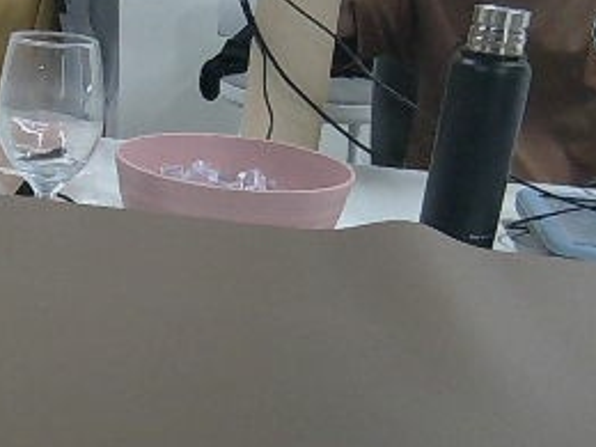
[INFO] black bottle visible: yes
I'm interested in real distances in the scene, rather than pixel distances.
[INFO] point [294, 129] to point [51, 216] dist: 64.8 centimeters
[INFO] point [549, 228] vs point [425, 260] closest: point [425, 260]
